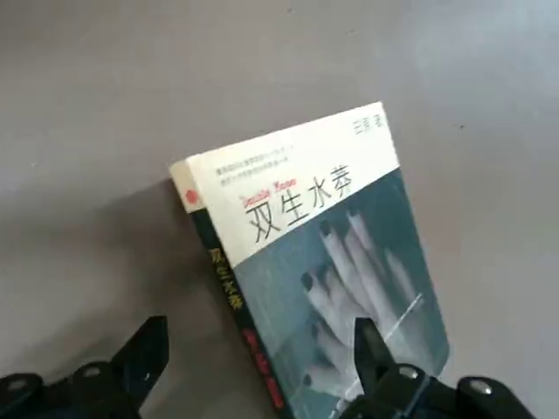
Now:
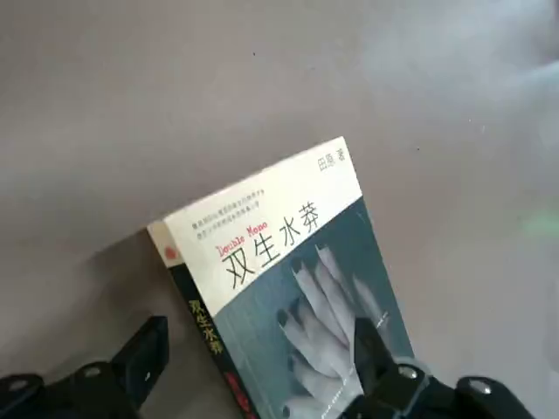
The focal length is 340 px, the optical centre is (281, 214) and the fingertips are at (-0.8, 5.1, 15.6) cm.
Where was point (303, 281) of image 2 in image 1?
[332, 247]
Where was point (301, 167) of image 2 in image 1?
[334, 127]
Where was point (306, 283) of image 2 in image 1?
[334, 249]
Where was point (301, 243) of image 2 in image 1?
[332, 206]
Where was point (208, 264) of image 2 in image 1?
[231, 213]
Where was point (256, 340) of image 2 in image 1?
[279, 299]
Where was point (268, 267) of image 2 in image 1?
[295, 227]
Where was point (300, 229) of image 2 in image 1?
[331, 192]
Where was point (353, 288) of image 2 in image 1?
[385, 263]
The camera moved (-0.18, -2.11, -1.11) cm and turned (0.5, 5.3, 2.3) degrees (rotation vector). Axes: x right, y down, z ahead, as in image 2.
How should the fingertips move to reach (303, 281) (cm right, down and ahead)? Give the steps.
Same point in image 1: (332, 247)
Lens distortion: small
Corrected for the turn = (332, 247) rotated by (-0.5, -5.3, -2.3) degrees = (302, 248)
Shift in y = 248 - 281 = -33 px
Pixels from centre = 248 - 214 = 34 px
Depth = (focal length × move down - pixels from centre × move ahead) / shift = (340 × (-2.11) - 34 × (-1.11)) / (-33) = (-717.4 - (-37.74)) / (-33) = -679.66 / (-33) = 20.6 cm
Right of the camera = (x - centre x) × depth / focal length = (303 - 281) × 20.6 / 340 = 1.3 cm
Down from the camera = (y - centre y) × depth / focal length = (281 - 214) × 20.6 / 340 = 4.1 cm
Offset = (right, down, depth) - fingertips = (1.3, 4.1, 20.6) - (-0.8, 5.1, 15.6) = (2.1, -1.0, 5.0) cm
Is that point where the fingertips would close? no
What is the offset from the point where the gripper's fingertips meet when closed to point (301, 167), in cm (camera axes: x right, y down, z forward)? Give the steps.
Same point in image 1: (334, 127)
Lens distortion: small
Corrected for the turn = (334, 127) rotated by (-0.5, -5.3, -2.3) degrees = (299, 130)
Shift in y = 130 - 167 = -37 px
Pixels from centre = 130 - 214 = -84 px
Depth = (focal length × move down - pixels from centre × move ahead) / shift = (340 × (-2.11) - (-84) × (-1.11)) / (-37) = (-717.4 - 93.24) / (-37) = -810.64 / (-37) = 21.9 cm
Right of the camera = (x - centre x) × depth / focal length = (301 - 281) × 21.9 / 340 = 1.3 cm
Down from the camera = (y - centre y) × depth / focal length = (167 - 214) × 21.9 / 340 = -3.0 cm
Offset = (right, down, depth) - fingertips = (1.3, -3.0, 21.9) - (-0.8, 5.1, 15.6) = (2.1, -8.1, 6.3) cm
Is that point where the fingertips would close? no
